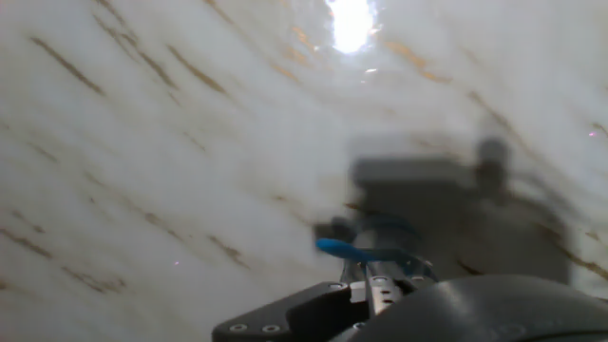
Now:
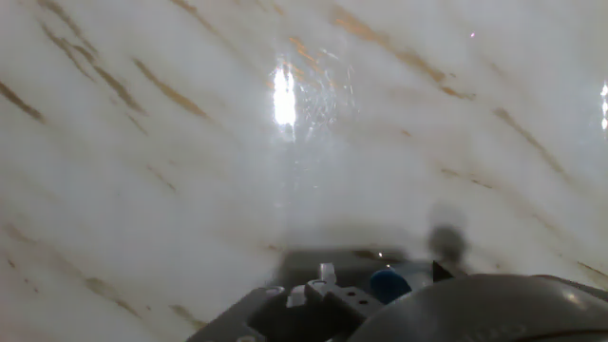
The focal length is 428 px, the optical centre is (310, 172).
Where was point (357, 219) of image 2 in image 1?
[346, 179]
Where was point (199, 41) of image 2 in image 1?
[219, 30]
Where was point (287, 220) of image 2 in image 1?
[290, 178]
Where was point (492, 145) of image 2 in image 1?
[463, 123]
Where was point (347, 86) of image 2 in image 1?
[341, 70]
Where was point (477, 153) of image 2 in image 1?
[449, 129]
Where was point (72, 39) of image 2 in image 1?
[119, 28]
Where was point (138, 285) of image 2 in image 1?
[181, 220]
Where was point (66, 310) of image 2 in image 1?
[132, 234]
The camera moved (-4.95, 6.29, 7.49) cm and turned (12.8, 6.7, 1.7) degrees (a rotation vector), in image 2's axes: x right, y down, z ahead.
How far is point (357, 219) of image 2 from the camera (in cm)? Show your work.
Same point in image 1: (346, 179)
Lens distortion: small
With the camera's turn undone = (346, 179) rotated by (-12.8, -6.7, -1.7) degrees = (298, 276)
Shift in x = 298 - 357 = -59 px
Pixels from centre = 298 - 310 = -12 px
Depth = (focal length * move right - pixels from centre * move ahead) / shift = (428 * (-4.95) - (-12) * 7.49) / (-59) = (-2118.6 - (-89.88)) / (-59) = -2028.72 / (-59) = 34.4 cm
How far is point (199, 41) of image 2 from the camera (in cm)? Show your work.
Same point in image 1: (219, 30)
Lens distortion: small
With the camera's turn undone = (219, 30) rotated by (-12.8, -6.7, -1.7) degrees = (168, 131)
Shift in y = 131 - 41 = 90 px
Pixels from centre = 131 - 172 = -41 px
Depth = (focal length * move down - pixels from centre * move ahead) / shift = (428 * 6.29 - (-41) * 7.49) / 90 = (2692.12 - (-307.09)) / 90 = 2999.21 / 90 = 33.3 cm
